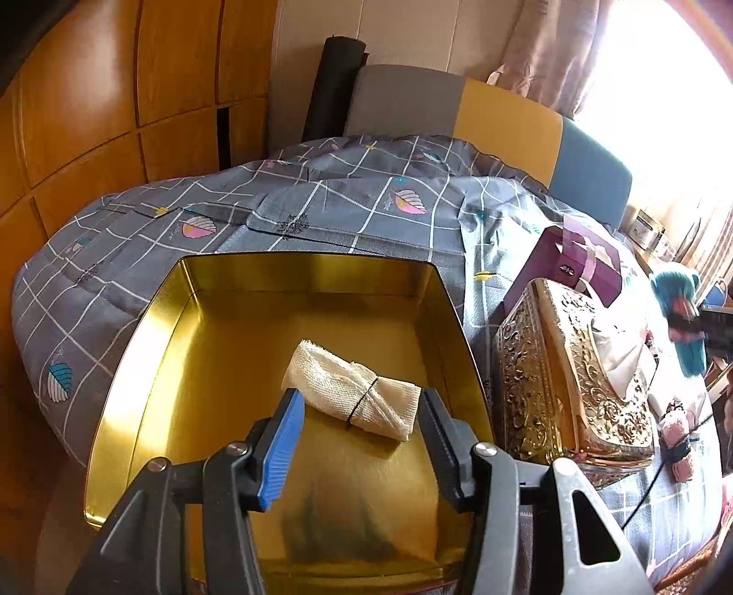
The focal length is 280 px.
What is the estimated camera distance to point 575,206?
0.734 m

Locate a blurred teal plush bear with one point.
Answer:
[678, 310]

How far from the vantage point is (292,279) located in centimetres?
29.4

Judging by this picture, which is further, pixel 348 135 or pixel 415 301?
pixel 348 135

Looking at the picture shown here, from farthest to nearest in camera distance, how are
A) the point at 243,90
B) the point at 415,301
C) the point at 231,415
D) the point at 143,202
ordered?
the point at 243,90
the point at 143,202
the point at 415,301
the point at 231,415

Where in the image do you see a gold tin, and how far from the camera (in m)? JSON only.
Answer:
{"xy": [193, 330], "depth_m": 0.258}

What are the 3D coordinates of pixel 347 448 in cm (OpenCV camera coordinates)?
(-0.9, 10.0, 20.2)

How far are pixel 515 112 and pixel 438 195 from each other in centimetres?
62.0

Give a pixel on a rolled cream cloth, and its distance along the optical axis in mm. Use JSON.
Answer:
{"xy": [355, 396], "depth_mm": 202}

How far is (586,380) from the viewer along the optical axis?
5.29 inches

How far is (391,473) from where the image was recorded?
0.630 ft

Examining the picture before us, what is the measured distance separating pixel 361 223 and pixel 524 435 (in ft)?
1.222

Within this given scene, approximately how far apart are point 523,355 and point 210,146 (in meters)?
1.194

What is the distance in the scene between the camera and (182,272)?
0.851 feet

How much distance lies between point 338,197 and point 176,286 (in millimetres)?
307

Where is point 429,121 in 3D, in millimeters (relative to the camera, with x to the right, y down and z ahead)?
(239, -678, 762)

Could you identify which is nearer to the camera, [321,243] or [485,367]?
[485,367]

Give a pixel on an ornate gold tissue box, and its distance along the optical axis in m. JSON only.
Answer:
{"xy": [573, 380], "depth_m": 0.138}

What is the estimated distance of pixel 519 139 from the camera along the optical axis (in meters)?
0.698

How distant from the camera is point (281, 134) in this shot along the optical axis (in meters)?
1.157

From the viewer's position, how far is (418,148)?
0.657 meters
